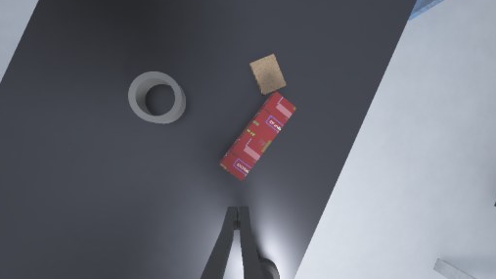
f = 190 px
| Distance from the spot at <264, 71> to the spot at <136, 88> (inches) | 11.0 inches |
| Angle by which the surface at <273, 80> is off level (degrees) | 0° |
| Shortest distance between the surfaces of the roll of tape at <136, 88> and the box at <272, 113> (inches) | 5.3 inches |
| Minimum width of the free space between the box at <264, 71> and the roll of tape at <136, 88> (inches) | 6.6 inches |
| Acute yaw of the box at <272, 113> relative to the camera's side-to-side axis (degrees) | 52° |
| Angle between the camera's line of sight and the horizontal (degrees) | 82° |
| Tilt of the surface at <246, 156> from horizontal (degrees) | 0° |
